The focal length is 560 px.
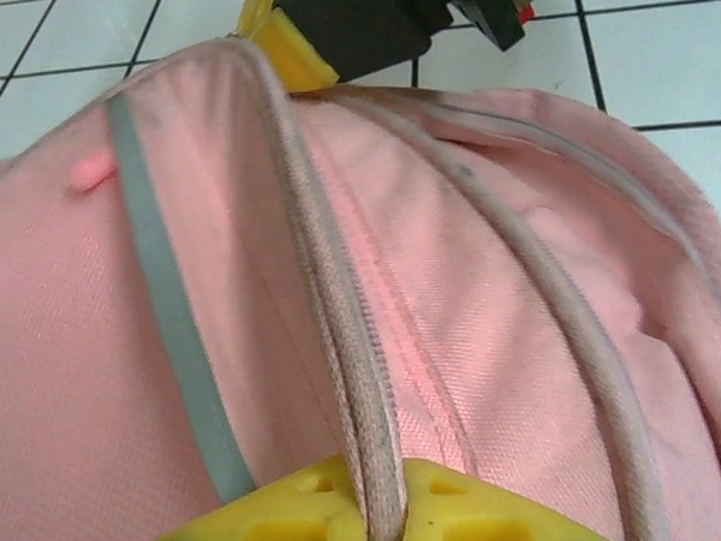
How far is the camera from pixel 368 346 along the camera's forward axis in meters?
0.084

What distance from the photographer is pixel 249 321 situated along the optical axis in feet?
0.402

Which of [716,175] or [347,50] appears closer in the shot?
[347,50]

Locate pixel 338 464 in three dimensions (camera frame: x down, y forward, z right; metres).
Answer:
(0.031, 0.087, -0.003)

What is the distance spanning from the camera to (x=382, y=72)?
0.345 metres

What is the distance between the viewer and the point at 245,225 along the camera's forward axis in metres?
0.132

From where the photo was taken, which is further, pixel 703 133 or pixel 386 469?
pixel 703 133

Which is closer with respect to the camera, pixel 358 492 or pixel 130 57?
pixel 358 492

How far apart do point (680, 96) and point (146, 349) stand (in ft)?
0.967

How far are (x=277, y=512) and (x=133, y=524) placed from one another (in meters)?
0.057

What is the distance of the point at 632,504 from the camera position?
9.9 centimetres

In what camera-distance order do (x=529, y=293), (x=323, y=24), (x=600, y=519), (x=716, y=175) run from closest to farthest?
(x=600, y=519), (x=529, y=293), (x=323, y=24), (x=716, y=175)

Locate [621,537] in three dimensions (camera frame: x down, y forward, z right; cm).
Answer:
(4.8, 9.8, 4.7)

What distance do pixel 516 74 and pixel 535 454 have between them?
0.273 meters

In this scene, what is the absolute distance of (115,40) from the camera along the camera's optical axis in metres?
0.418

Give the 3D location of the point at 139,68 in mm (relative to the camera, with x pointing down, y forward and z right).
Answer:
(-141, 394, -155)

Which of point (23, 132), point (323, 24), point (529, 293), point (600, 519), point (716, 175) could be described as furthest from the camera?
point (23, 132)

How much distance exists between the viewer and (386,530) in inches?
2.70

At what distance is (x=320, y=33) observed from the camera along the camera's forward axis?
0.191 meters

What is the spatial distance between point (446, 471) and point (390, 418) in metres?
0.015

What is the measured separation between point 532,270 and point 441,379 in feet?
0.114

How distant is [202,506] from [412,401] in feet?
0.155

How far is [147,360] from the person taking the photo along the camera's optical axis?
0.126m
